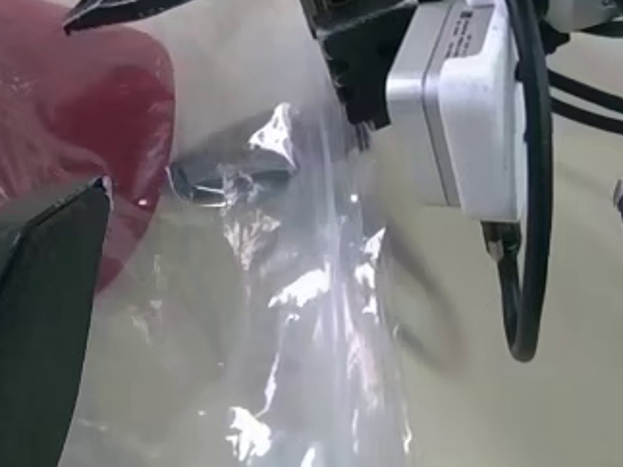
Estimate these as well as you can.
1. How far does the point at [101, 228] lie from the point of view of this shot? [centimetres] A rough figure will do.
About 10 centimetres.
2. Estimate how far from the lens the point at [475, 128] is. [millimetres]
About 170 millimetres.
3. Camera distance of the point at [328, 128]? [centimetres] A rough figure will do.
About 27 centimetres.
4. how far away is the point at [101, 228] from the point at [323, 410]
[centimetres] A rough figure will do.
About 13 centimetres.
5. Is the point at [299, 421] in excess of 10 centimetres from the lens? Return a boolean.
True
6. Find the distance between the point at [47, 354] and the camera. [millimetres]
About 78 millimetres.
